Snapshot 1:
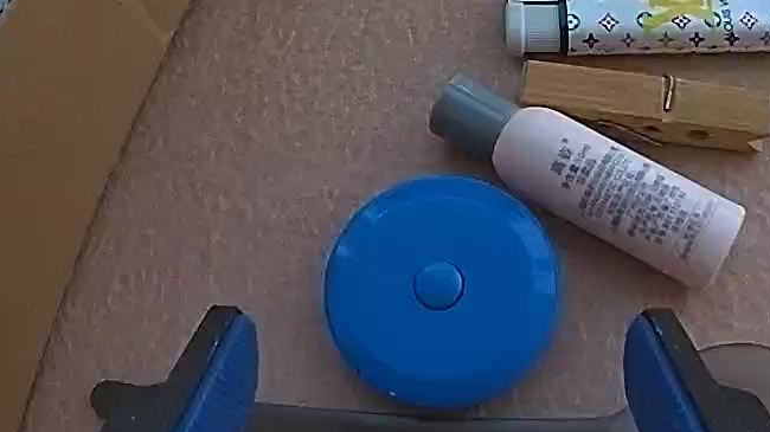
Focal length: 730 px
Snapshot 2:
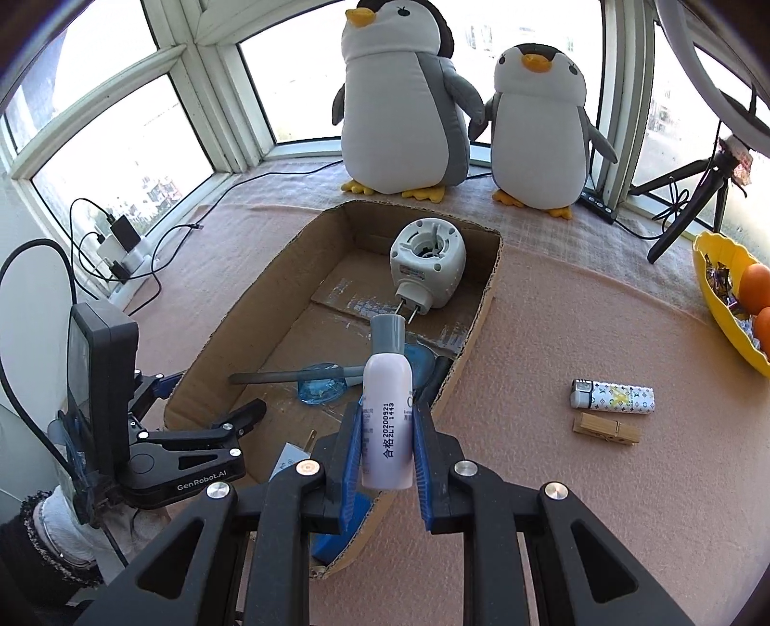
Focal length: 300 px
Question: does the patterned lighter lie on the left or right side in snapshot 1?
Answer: Right.

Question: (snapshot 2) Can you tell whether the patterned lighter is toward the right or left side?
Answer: Right.

